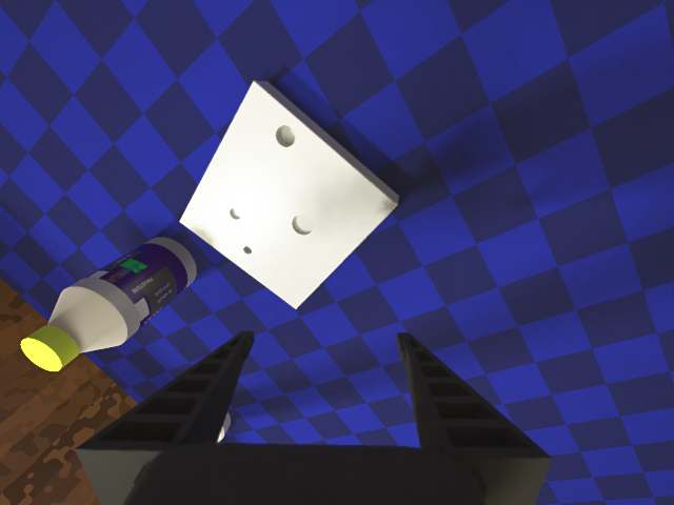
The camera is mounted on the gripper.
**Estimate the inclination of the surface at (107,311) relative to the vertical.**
33 deg

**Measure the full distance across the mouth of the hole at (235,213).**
11 millimeters

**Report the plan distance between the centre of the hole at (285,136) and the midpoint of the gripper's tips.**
102 millimeters

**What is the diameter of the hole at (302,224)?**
17 millimeters

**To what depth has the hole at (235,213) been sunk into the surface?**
4 millimeters

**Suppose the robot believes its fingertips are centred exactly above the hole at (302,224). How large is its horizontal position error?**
47 millimeters

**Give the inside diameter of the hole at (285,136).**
14 millimeters

